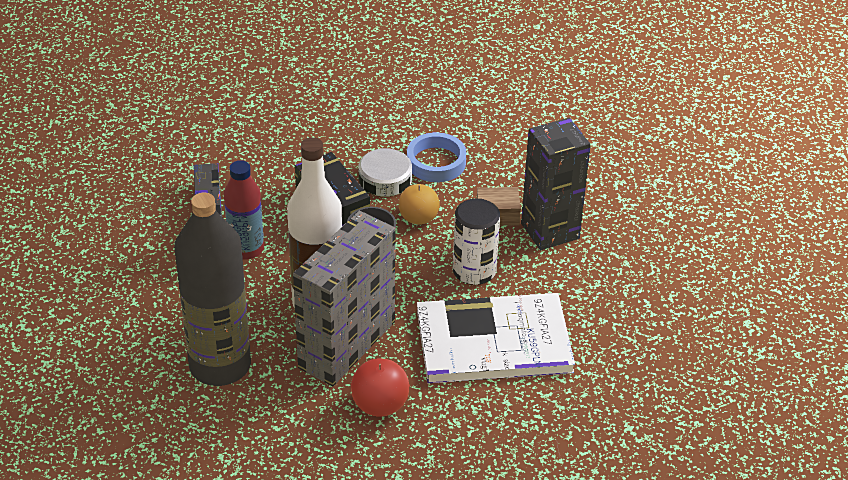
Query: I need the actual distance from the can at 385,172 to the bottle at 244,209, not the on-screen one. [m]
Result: 0.27
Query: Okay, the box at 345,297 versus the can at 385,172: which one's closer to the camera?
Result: box
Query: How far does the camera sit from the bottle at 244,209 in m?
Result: 2.38
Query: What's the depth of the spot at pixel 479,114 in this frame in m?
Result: 2.71
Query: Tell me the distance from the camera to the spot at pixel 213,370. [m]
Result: 2.24
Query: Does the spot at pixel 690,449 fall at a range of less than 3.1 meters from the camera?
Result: Yes
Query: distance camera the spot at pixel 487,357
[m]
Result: 2.29
